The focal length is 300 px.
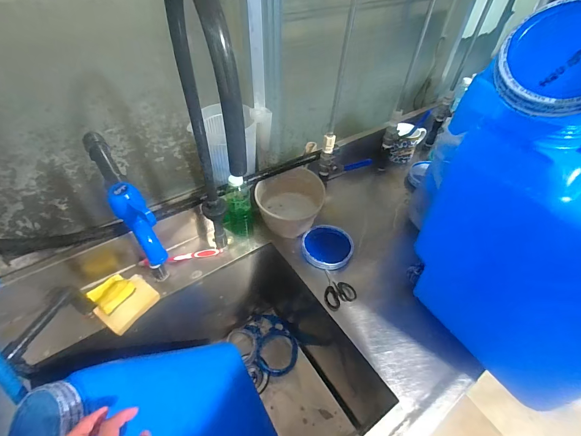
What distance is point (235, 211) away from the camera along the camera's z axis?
0.712m

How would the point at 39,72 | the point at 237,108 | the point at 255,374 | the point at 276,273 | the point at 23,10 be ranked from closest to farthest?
the point at 237,108
the point at 23,10
the point at 39,72
the point at 255,374
the point at 276,273

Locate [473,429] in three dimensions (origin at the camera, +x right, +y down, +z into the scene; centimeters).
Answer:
(76.8, 88.9, 124.6)

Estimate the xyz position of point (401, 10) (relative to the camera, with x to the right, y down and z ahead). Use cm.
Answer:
(40.2, -74.9, 107.1)

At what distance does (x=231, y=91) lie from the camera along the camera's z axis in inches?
10.93

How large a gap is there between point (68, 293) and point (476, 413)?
1571 millimetres

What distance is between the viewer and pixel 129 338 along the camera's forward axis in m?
0.712

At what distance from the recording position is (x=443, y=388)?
530mm

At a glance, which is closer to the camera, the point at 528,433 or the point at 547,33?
the point at 547,33

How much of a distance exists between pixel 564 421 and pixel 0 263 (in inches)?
74.97

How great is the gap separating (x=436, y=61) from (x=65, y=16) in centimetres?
103.5

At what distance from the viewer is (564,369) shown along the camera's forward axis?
0.397 metres

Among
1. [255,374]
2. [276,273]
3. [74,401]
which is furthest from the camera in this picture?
[276,273]

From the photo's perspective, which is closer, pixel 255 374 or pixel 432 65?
pixel 255 374

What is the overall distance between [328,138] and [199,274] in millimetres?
440

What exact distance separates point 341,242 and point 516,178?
1.356 feet

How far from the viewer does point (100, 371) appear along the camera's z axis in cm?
46.6

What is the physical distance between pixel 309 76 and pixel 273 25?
1.252 feet

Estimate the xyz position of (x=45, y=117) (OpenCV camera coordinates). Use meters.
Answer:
(-0.463, -0.191, 0.561)

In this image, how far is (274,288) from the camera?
39.21 inches

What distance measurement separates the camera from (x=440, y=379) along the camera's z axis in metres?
0.541

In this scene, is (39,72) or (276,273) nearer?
(39,72)

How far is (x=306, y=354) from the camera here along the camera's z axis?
92.5cm
